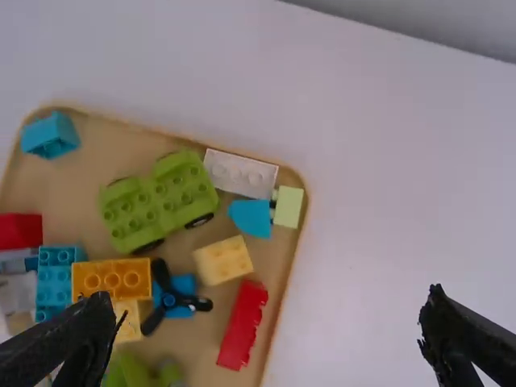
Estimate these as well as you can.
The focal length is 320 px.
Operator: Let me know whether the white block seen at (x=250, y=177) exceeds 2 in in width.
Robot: no
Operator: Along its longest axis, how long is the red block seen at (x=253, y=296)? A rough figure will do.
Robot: 3 in end to end.
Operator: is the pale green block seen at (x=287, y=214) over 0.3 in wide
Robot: yes
